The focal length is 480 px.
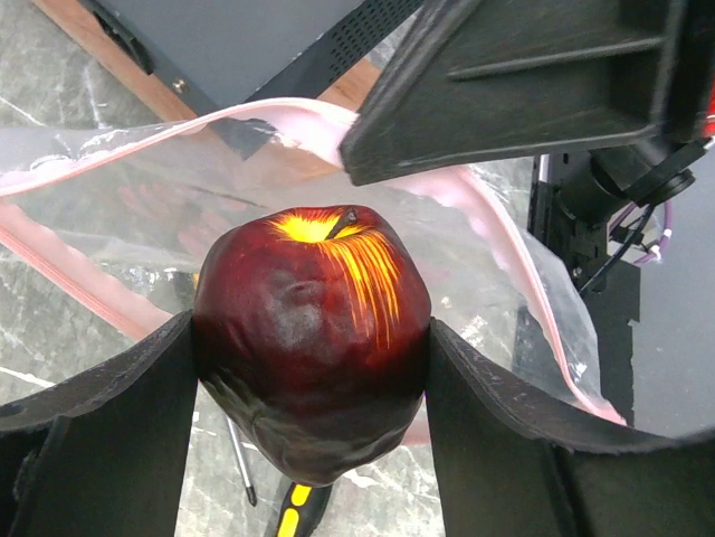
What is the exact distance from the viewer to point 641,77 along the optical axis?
0.404ft

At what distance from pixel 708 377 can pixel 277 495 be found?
0.439 metres

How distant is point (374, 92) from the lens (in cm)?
13.0

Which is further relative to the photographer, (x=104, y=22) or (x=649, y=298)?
(x=649, y=298)

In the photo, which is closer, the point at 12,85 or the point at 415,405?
the point at 415,405

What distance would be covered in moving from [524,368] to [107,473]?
1.398ft

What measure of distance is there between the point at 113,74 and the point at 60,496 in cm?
50.7

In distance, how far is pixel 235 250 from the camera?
0.128 m

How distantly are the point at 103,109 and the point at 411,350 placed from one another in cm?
45.8

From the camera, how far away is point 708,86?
114 millimetres

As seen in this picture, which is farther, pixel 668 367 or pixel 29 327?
pixel 668 367

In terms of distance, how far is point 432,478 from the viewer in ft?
1.290

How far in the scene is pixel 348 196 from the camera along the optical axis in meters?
0.160

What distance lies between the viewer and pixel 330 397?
118 millimetres

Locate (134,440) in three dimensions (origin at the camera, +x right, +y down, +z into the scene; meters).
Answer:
(-0.042, 0.032, 0.088)

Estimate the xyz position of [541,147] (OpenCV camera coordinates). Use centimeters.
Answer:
(5.0, -3.3, 13.3)

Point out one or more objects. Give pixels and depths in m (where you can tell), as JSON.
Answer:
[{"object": "dark red round toy fruit", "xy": [313, 335], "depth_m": 0.115}, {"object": "clear zip-top bag", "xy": [88, 186]}]

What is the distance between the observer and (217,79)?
174 millimetres
